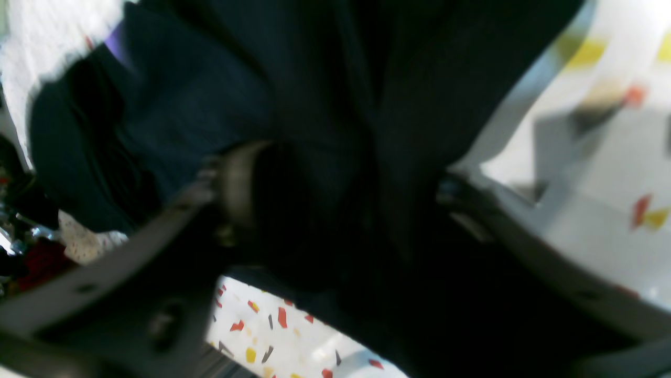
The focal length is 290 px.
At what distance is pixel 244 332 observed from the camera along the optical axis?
24.0 centimetres

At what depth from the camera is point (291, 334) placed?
0.653ft

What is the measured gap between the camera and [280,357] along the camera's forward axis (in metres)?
0.22

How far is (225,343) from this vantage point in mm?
270

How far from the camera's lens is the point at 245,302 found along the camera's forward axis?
8.69 inches

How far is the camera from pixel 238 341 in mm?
252

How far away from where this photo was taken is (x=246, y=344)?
9.69 inches

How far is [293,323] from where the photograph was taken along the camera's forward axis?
0.19m
